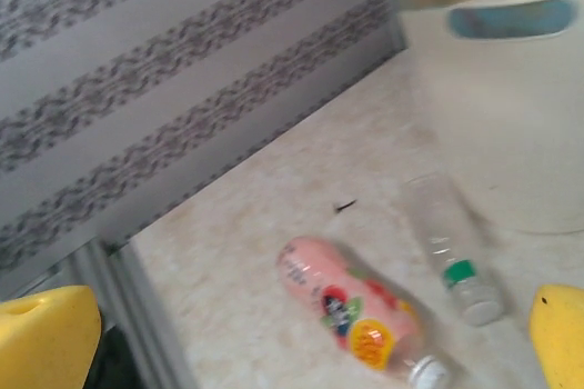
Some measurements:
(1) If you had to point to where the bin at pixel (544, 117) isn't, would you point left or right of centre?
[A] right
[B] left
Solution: B
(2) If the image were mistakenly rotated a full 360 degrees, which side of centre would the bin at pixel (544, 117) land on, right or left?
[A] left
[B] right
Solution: B
